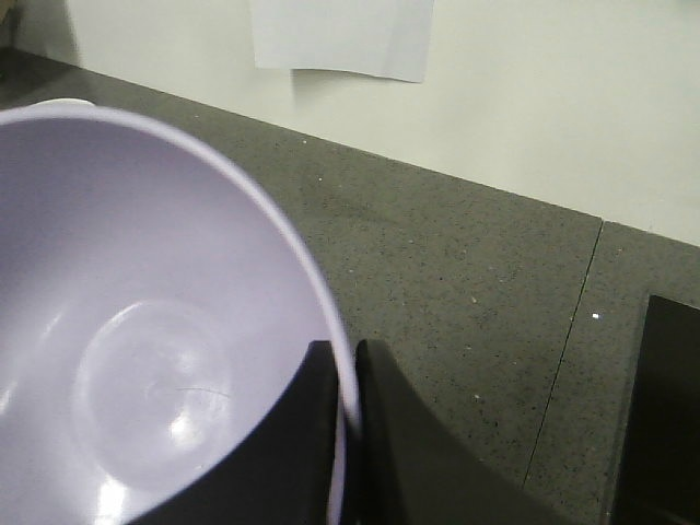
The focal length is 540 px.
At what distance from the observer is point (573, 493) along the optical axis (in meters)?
0.402

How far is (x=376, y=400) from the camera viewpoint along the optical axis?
0.090 metres

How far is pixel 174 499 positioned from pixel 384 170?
675 mm

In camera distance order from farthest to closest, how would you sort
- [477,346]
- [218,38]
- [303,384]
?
[218,38]
[477,346]
[303,384]

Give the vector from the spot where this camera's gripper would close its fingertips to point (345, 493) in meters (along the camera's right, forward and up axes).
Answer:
(0.000, -0.025, -0.014)

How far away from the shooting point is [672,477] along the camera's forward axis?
0.409 metres

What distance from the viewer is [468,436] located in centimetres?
43.5

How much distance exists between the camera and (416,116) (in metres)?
0.678

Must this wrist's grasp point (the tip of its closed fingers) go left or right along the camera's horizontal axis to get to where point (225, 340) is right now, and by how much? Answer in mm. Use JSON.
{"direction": "left", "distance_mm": 36}

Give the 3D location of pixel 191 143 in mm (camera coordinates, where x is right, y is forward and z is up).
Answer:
(-33, 117, 21)

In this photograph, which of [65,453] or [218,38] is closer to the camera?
[65,453]

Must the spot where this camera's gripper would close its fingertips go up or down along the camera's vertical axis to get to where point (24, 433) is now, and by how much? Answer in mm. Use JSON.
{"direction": "down", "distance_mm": 26}

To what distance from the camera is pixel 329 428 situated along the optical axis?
0.082 metres

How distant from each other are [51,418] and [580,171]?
592 mm

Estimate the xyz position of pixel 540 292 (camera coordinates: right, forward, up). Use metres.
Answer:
(0.197, 0.554, -0.050)

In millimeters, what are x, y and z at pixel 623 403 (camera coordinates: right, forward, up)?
(233, 462, -135)

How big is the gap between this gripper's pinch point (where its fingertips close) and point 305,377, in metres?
0.025

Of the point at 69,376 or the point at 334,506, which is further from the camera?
the point at 69,376

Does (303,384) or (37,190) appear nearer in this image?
(303,384)

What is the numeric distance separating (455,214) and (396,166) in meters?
0.121

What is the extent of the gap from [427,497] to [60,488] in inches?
5.38

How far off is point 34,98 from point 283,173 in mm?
463

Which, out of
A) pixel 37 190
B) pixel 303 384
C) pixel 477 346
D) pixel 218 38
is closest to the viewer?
pixel 303 384

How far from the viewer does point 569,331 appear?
20.39 inches

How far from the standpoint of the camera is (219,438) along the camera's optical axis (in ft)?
0.522

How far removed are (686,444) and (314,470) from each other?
0.468 metres

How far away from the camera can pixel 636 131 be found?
56.4cm
